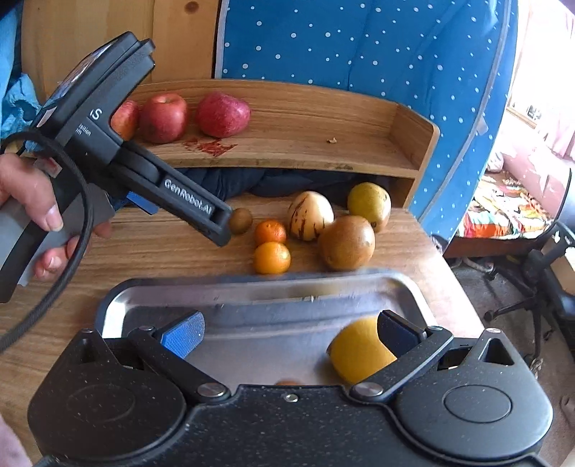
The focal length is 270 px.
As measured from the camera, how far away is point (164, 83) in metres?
0.29

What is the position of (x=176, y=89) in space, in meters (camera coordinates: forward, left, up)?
(0.297, 0.156, 0.217)

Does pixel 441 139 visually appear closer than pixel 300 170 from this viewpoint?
No

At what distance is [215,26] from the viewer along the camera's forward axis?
254 millimetres

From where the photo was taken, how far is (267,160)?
29.6cm

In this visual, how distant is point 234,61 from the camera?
0.30 meters

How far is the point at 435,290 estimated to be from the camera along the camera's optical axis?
0.27 metres

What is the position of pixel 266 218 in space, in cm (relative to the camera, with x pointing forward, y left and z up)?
(32.3, 3.0, 3.5)

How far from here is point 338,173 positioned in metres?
0.35

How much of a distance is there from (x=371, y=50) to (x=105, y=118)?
0.37 m

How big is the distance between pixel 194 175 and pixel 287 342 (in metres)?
0.23

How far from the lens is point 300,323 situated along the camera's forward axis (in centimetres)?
22.6

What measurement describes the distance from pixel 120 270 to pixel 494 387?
11.54 inches

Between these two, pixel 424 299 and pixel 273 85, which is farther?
pixel 273 85

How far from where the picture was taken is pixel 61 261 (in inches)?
5.06

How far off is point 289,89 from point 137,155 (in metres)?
0.28

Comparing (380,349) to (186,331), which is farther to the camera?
(380,349)

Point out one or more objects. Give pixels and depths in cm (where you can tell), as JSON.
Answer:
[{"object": "office chair", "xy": [546, 266]}, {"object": "yellow fruit", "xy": [356, 352], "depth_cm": 17.2}, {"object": "kiwi", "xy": [241, 220], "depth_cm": 28.5}, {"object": "metal tray", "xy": [252, 284], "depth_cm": 23.3}]
